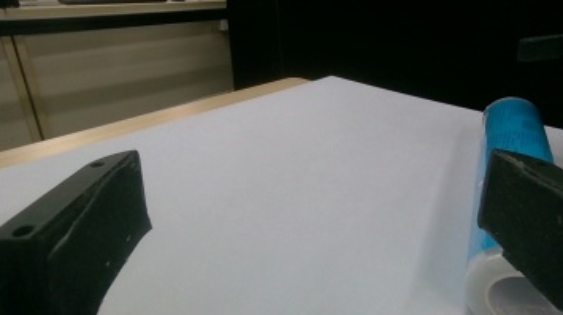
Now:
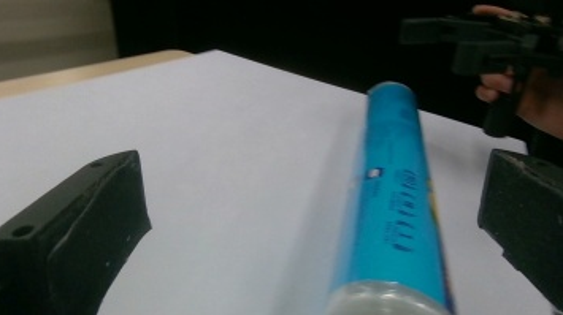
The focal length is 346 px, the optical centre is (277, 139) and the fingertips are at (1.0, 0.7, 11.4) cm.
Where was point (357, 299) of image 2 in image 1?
[492, 259]
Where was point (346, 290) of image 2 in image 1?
[484, 253]
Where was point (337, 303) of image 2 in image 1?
[476, 264]
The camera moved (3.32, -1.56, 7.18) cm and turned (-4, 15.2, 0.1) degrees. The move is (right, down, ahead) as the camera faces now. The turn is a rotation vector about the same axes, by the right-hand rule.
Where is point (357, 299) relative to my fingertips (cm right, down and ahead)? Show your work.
Match in image 1: (492, 259)
Lens distortion: small
Corrected for the turn = (492, 259) rotated by (4, -15.2, -0.1) degrees = (378, 220)
Disparity in y = 220 - 299 = -79 px
Pixels from centre = 220 - 139 = 81 px
Depth = (focal length * move down - pixels from centre * move ahead) / disparity = (346 * (-1.56) - 81 * 7.18) / (-79) = (-539.76 - 581.58) / (-79) = -1121.34 / (-79) = 14.2 cm
Right of the camera = (x - centre x) * depth / focal length = (357 - 277) * 14.2 / 346 = 3.3 cm
Down from the camera = (y - centre y) * depth / focal length = (299 - 139) * 14.2 / 346 = 6.6 cm
Offset = (right, down, depth) - fingertips = (3.3, 6.6, 14.2) - (1.0, 0.7, 11.4) = (2.3, 5.9, 2.8) cm
Between the fingers? no
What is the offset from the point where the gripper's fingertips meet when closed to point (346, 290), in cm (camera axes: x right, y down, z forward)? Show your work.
Match in image 1: (484, 253)
Lens distortion: small
Corrected for the turn = (484, 253) rotated by (4, -15.2, -0.1) degrees = (372, 216)
Disparity in y = 216 - 290 = -74 px
Pixels from centre = 216 - 139 = 77 px
Depth = (focal length * move down - pixels from centre * move ahead) / disparity = (346 * (-1.56) - 77 * 7.18) / (-74) = (-539.76 - 552.86) / (-74) = -1092.62 / (-74) = 14.8 cm
Right of the camera = (x - centre x) * depth / focal length = (346 - 277) * 14.8 / 346 = 3.0 cm
Down from the camera = (y - centre y) * depth / focal length = (290 - 139) * 14.8 / 346 = 6.5 cm
Offset = (right, down, depth) - fingertips = (3.0, 6.5, 14.8) - (1.0, 0.7, 11.4) = (2.0, 5.8, 3.4) cm
Between the fingers? no
